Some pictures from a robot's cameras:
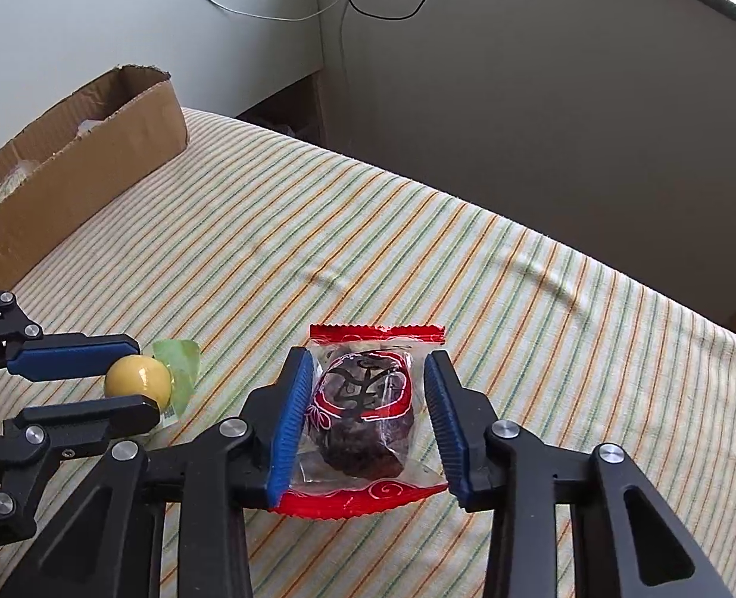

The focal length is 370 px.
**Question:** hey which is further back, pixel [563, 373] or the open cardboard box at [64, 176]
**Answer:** The open cardboard box at [64, 176]

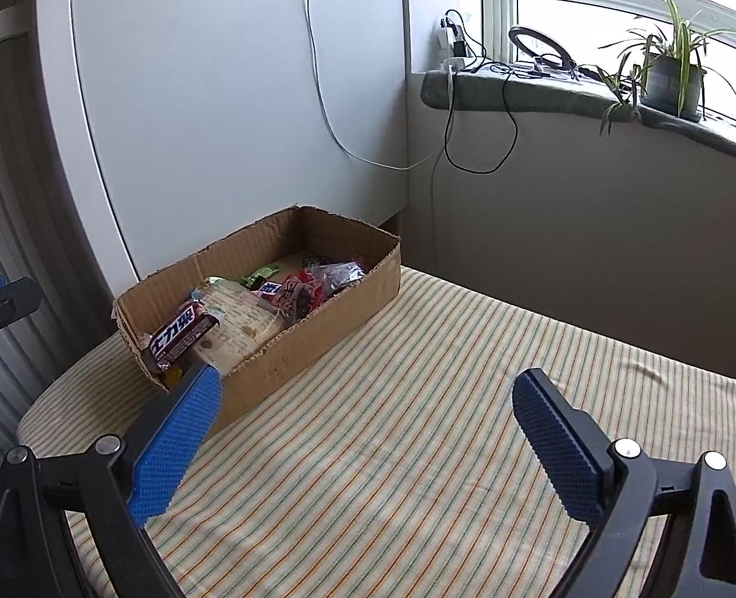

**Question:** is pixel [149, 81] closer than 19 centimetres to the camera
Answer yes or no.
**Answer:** No

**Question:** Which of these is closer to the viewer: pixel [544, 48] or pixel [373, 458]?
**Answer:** Pixel [373, 458]

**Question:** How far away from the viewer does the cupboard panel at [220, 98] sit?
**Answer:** 37.5 centimetres

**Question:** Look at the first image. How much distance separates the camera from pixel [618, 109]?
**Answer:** 37.2 centimetres

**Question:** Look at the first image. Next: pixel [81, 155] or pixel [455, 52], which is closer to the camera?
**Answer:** Pixel [81, 155]

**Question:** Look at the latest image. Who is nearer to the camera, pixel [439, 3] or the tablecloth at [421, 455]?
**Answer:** The tablecloth at [421, 455]

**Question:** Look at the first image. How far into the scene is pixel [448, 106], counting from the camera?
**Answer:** 54.0 centimetres

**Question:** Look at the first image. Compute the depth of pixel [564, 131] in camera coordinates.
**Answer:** 45.0 centimetres

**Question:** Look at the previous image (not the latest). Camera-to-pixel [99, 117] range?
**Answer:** 28.3 centimetres

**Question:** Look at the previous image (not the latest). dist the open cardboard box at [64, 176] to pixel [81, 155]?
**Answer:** 1.9 centimetres

